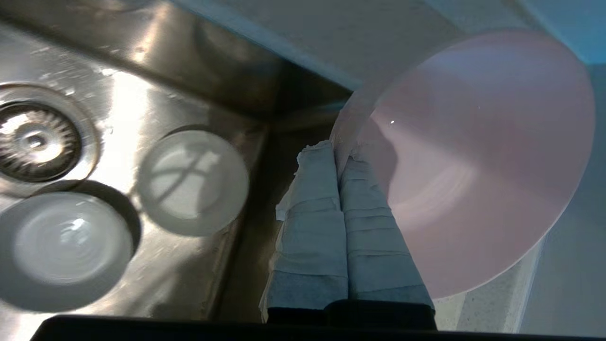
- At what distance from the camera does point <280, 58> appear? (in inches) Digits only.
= 9.2
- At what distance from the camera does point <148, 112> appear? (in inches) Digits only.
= 14.6
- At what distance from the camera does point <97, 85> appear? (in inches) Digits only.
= 13.6
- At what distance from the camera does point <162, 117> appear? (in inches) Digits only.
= 14.8
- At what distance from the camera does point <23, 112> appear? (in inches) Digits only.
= 12.5
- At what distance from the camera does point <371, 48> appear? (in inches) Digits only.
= 10.1
